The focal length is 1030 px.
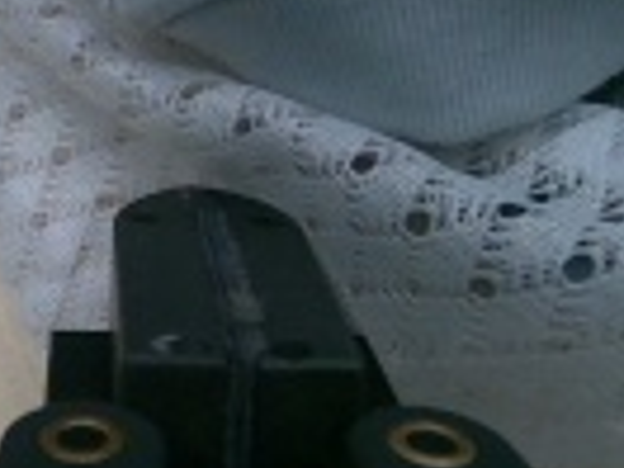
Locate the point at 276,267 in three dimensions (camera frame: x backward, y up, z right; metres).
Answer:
(-0.085, -0.003, -0.003)

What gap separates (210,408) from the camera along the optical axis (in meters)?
0.073

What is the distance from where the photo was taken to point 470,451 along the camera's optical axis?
70 mm

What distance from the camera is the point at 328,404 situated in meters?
0.073

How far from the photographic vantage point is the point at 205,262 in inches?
3.35

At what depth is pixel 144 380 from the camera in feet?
0.237

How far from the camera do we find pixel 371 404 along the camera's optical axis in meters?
0.077

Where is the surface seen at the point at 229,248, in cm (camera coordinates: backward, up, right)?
(-8.7, -0.1, -0.7)

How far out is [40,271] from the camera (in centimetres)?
10.0

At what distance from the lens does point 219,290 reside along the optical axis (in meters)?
0.081

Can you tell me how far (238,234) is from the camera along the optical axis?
9.0 centimetres
